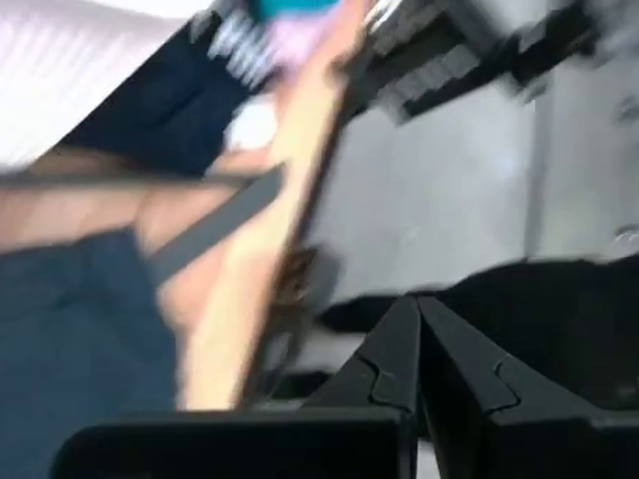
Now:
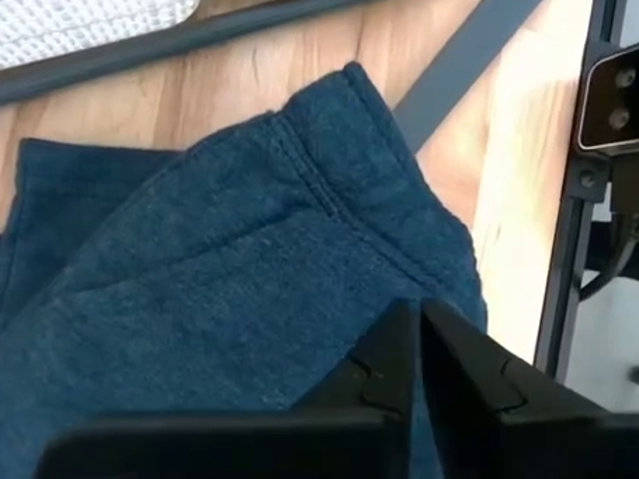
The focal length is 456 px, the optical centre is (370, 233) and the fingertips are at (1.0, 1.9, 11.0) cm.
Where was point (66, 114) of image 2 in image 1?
out of view
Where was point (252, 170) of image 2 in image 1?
[44, 276]
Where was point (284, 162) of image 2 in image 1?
[69, 274]
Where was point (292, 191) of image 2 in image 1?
[71, 291]
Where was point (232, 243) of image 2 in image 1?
[20, 318]
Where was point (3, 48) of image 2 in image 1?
out of view
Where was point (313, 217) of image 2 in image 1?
[81, 307]
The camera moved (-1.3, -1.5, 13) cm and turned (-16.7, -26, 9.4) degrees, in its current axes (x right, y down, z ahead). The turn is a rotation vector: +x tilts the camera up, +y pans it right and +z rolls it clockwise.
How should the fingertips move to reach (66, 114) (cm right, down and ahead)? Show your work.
Match in image 1: out of view, so can't triangulate
Depth by eye ~ 17.4 cm
Right of the camera = (x - centre x) * depth / focal length = (66 - 370) * 17.4 / 456 = -11.6 cm
Down from the camera = (y - centre y) * depth / focal length = (114 - 233) * 17.4 / 456 = -4.5 cm
From the fingertips = (right, down, depth) - fingertips = (-11.6, -4.5, 17.4) - (1.0, 1.9, 11.0) = (-12.6, -6.4, 6.4) cm
Between the fingers? no
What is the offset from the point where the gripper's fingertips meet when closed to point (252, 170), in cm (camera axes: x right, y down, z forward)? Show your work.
Match in image 1: (44, 276)
Lens distortion: small, but the point shifts too little to triangulate reliably
Depth by eye ~ 15.8 cm
Right of the camera = (x - centre x) * depth / focal length = (252 - 370) * 15.8 / 456 = -4.1 cm
Down from the camera = (y - centre y) * depth / focal length = (170 - 233) * 15.8 / 456 = -2.2 cm
From the fingertips = (right, down, depth) - fingertips = (-4.1, -2.2, 15.8) - (1.0, 1.9, 11.0) = (-5.1, -4.1, 4.8) cm
Between the fingers? no
